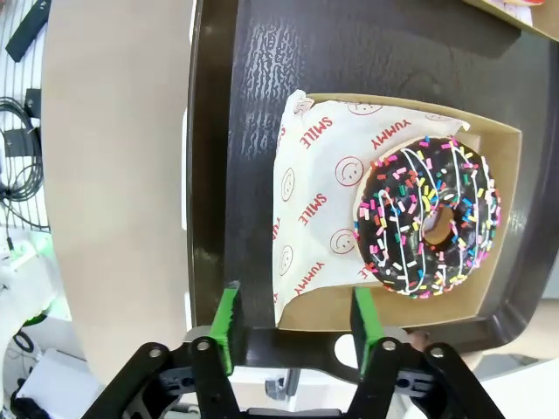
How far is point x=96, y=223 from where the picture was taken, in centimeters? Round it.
The depth is 42 cm.
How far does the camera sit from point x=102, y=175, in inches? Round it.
Roughly 16 in.
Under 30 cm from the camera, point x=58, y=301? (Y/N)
N
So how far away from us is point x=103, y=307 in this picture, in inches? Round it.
Its depth is about 18 in.
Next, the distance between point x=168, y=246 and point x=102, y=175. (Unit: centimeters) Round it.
The distance is about 14 cm.
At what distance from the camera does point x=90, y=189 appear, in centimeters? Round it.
It's roughly 40 cm from the lens.
